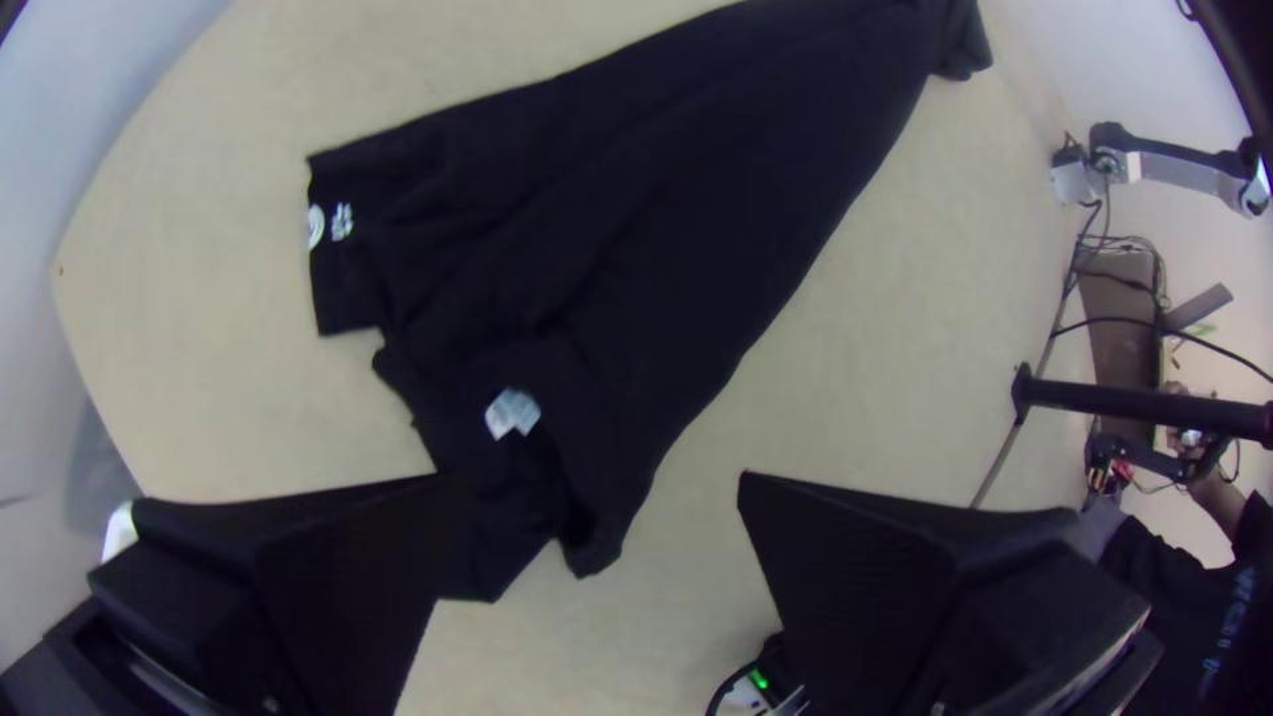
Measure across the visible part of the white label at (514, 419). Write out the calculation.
Actual size ≈ 2.5 cm
Edge pixels: (493, 398), (528, 433)
Apparent size = √((528 − 493)² + (433 − 398)²) = 49 px
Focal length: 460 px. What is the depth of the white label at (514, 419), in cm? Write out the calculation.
Distance = focal length × actual size / apparent size = 460 × 2.5 / 49 = 23.5 cm
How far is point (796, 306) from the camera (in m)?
0.268
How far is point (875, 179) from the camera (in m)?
0.277
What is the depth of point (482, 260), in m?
0.221
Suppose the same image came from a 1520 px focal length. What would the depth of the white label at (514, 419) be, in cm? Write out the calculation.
Distance = focal length × actual size / apparent size = 1520 × 2.5 / 49 = 77.6 cm
